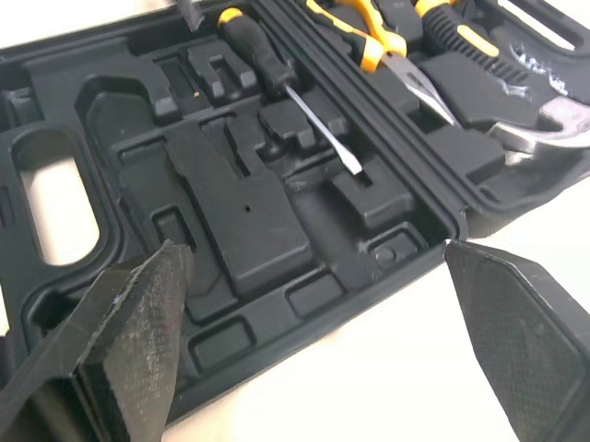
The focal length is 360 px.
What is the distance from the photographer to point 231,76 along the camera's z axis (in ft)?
0.73

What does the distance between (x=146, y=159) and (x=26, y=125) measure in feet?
0.20

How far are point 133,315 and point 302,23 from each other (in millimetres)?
232

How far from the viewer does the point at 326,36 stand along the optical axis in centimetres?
23.0

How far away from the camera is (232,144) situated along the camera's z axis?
0.642ft

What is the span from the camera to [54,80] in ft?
0.69

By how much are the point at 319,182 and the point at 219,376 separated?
10.6 cm

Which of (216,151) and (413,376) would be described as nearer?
(413,376)

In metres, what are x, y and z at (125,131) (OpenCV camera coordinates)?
(-0.095, -0.052, 0.202)

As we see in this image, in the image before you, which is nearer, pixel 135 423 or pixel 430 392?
pixel 135 423

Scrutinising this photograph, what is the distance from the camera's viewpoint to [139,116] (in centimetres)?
20.9

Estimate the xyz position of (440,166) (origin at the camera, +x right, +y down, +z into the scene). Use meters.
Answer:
(0.075, -0.030, 0.185)

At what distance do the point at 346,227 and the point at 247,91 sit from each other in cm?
10.6

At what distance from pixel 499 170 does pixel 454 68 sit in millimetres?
74

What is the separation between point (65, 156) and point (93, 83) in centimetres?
5.1

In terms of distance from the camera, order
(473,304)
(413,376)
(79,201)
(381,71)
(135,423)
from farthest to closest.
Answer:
(381,71)
(79,201)
(413,376)
(473,304)
(135,423)

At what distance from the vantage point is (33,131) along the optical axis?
183 mm

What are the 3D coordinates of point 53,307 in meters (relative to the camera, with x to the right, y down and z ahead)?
(-0.097, 0.034, 0.144)

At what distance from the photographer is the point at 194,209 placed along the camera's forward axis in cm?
17.9

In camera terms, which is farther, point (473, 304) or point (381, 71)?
point (381, 71)

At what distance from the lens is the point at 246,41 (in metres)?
0.23

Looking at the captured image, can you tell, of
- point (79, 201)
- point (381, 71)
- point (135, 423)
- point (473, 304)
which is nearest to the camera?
point (135, 423)

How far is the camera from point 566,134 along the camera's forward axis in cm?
20.0
